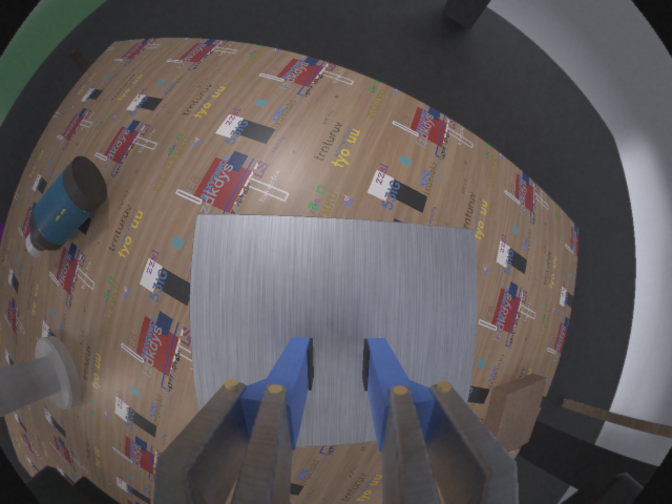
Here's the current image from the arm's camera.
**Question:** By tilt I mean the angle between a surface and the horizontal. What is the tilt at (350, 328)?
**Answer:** 0°

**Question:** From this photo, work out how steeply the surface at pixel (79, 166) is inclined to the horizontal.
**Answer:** 90°

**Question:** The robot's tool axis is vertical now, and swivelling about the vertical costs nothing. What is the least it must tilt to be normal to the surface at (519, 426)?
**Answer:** 0°

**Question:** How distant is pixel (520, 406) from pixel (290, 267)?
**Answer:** 11 in

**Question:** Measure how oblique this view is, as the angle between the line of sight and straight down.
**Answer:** 11°

